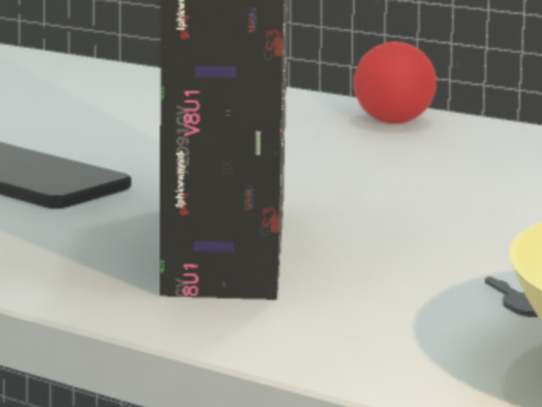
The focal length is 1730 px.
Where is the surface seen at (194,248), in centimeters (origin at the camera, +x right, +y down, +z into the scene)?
(-3.7, 2.2, 84.5)

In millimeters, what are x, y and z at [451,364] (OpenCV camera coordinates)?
(80, 71, 776)

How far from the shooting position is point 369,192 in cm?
104.2

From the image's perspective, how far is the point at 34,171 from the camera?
1043 mm

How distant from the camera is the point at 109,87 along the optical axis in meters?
1.309

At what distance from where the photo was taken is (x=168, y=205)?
2.755ft

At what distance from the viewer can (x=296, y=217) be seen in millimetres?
989

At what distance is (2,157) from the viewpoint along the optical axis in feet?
3.522

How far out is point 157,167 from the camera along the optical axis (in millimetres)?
1087

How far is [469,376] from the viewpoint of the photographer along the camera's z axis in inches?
30.04
